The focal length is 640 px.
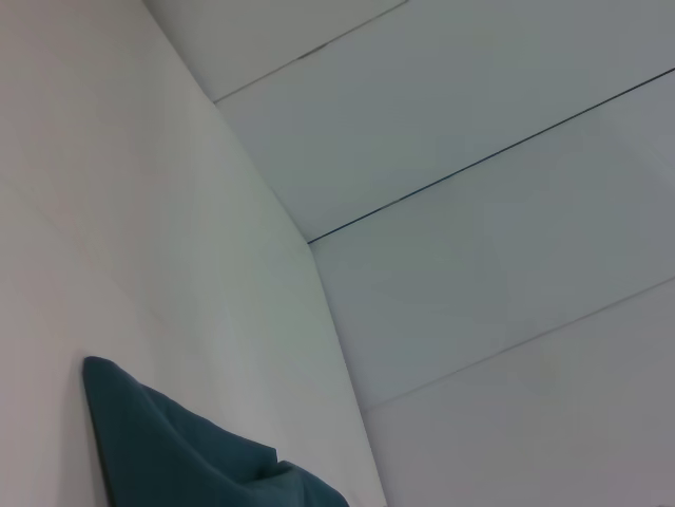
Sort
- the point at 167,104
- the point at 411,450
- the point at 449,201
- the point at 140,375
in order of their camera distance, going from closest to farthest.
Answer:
the point at 140,375
the point at 167,104
the point at 411,450
the point at 449,201

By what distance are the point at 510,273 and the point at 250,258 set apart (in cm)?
49.0

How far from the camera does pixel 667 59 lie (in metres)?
1.139

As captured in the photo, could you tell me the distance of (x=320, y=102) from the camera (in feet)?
3.401

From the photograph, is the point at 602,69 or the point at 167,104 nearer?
the point at 167,104

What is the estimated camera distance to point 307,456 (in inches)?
26.35

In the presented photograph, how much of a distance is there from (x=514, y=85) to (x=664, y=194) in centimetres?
30.2

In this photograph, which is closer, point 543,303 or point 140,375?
point 140,375

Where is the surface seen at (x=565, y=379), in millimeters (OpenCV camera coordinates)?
(344, 178, 947)

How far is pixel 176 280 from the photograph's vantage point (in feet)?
1.747

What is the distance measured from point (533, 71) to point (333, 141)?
356 mm

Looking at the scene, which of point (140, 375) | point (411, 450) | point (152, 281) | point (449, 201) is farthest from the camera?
point (449, 201)

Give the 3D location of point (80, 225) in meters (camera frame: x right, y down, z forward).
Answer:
(-0.161, -0.021, 0.418)

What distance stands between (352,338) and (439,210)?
291 mm

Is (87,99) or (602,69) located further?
(602,69)

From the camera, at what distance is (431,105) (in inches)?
43.17

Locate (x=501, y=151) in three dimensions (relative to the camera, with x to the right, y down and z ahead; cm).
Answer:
(32.0, -20.0, 121.1)

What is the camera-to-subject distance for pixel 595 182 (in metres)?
1.099

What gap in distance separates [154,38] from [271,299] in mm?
362

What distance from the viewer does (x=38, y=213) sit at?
37.6 cm

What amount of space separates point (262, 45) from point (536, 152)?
21.41 inches

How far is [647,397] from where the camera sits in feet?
2.918

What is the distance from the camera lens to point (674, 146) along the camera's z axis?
107.5 centimetres
